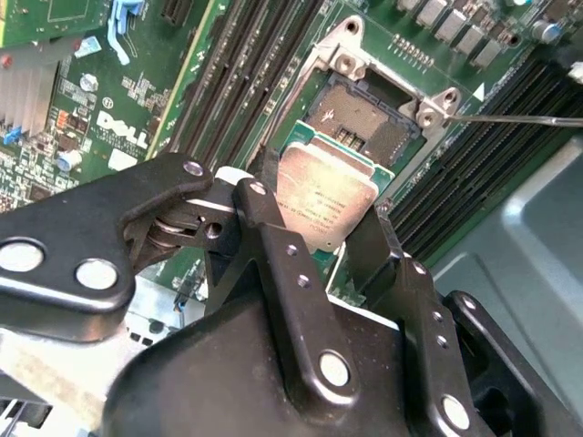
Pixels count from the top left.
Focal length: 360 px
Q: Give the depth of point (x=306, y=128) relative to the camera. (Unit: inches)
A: 5 inches
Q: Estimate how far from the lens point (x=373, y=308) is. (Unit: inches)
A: 5 inches
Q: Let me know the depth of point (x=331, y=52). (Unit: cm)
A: 16 centimetres
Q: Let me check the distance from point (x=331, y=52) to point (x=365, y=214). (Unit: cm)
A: 7 centimetres
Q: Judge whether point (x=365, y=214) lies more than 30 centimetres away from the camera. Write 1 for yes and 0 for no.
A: 0
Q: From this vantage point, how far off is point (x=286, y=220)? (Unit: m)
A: 0.15 metres
